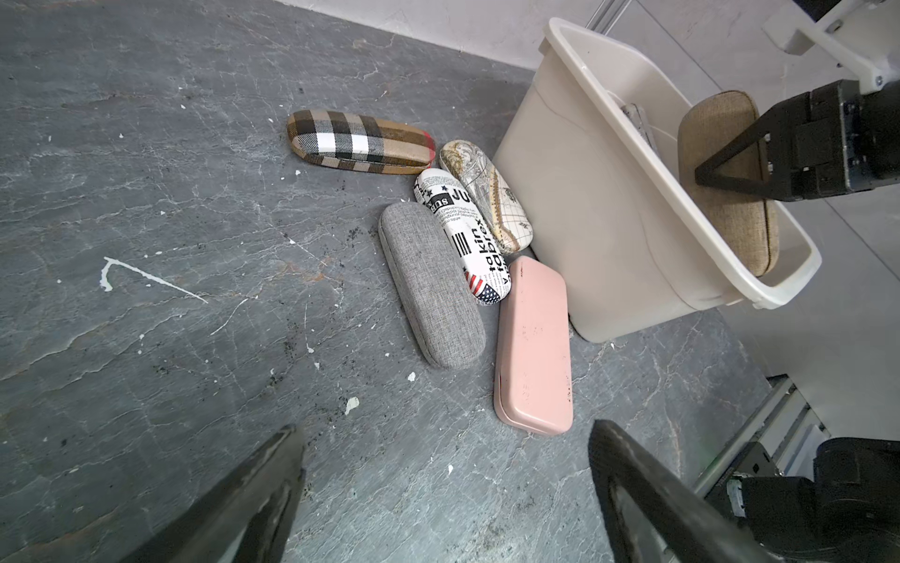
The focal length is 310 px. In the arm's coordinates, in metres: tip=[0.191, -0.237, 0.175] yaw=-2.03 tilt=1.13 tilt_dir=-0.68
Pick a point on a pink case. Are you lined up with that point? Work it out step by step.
Pink case: pixel (532, 380)
Where the gripper would land if it went straight down: (351, 481)
Offset right in the image ≈ 0.141 m
Offset up in the image ≈ 0.073 m
Image right, in the arm's axes = (cos(yaw), sin(yaw)) = (cos(-2.03), sin(-2.03)) = (-0.443, -0.896)
Image up, in the arm's axes = (-sin(yaw), cos(yaw)) = (0.896, -0.443)
Move = offset right × image right + offset up × image up = 0.141 × (-0.443, -0.896) + 0.073 × (0.896, -0.443) = (0.003, -0.159) m
Target = tip + move = (0.191, -0.237) + (0.003, -0.159) = (0.194, -0.396) m
Length of the move = √(0.003² + (-0.159)²) = 0.159 m
Lined up (within 0.02 m)? 0.159 ≥ 0.02, so no
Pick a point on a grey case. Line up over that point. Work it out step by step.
Grey case: pixel (436, 298)
Where the gripper would land if it went straight down: (351, 481)
Offset right in the image ≈ 0.044 m
Offset up in the image ≈ 0.125 m
Image right, in the arm's axes = (cos(yaw), sin(yaw)) = (cos(-2.03), sin(-2.03)) = (-0.443, -0.896)
Image up, in the arm's axes = (-sin(yaw), cos(yaw)) = (0.896, -0.443)
Move = offset right × image right + offset up × image up = 0.044 × (-0.443, -0.896) + 0.125 × (0.896, -0.443) = (0.093, -0.095) m
Target = tip + move = (0.191, -0.237) + (0.093, -0.095) = (0.284, -0.332) m
Length of the move = √(0.093² + (-0.095)²) = 0.133 m
Lined up already (within 0.02 m)? 0.133 ≥ 0.02, so no
